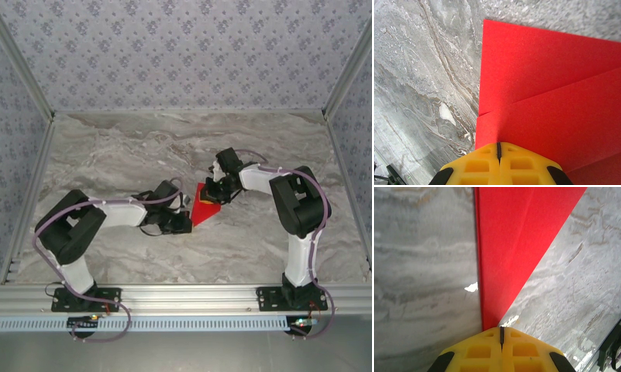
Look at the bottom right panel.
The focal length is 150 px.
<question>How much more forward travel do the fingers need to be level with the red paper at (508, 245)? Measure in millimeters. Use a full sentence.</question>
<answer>Along the gripper's pointing direction, the red paper at (508, 245) lies ahead of the fingertips by 12 mm.</answer>
